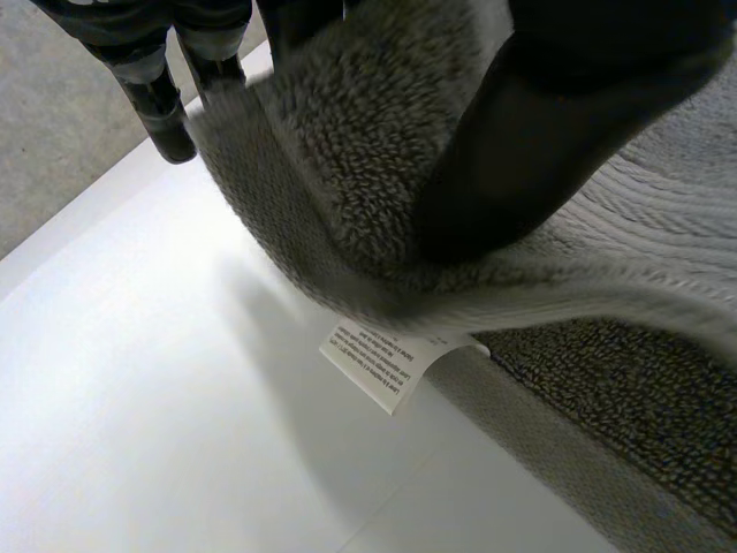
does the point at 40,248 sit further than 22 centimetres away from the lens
yes
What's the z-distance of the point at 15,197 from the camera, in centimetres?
49.9 centimetres
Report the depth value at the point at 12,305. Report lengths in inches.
15.5 inches
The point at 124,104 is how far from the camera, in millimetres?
520 millimetres
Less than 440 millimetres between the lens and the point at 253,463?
yes
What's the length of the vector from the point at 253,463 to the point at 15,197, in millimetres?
499 millimetres
